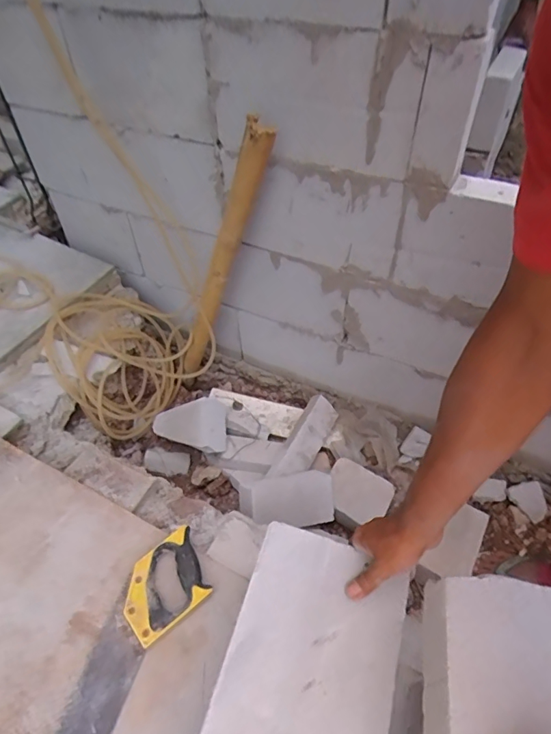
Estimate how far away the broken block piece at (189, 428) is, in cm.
107.8
